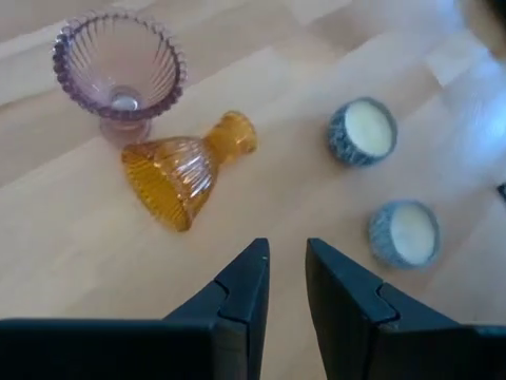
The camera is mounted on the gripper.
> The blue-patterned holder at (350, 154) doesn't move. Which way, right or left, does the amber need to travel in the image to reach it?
right
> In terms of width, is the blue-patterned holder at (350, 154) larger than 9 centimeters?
no
